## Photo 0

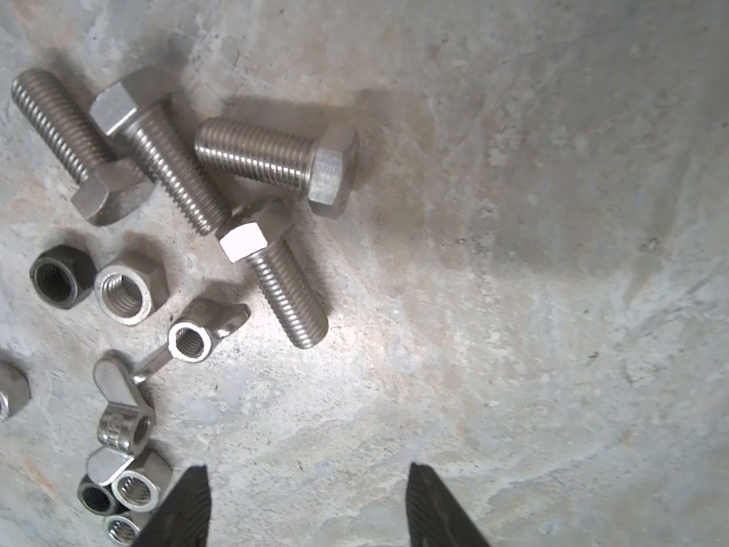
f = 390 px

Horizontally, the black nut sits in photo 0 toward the left.
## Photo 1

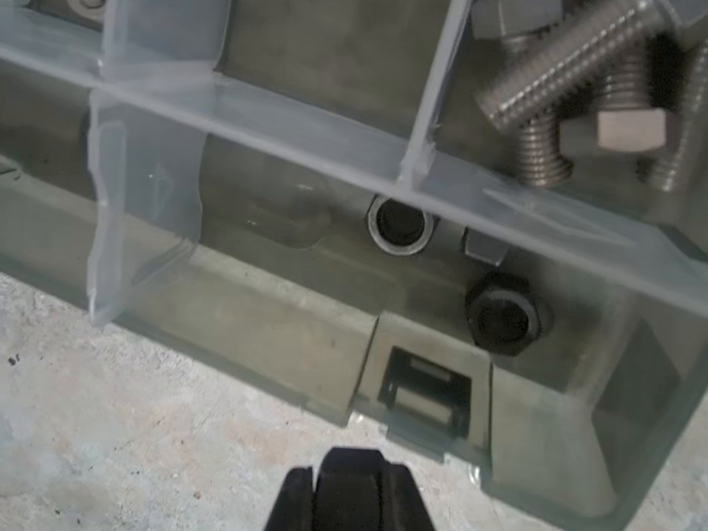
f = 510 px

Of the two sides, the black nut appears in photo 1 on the right.
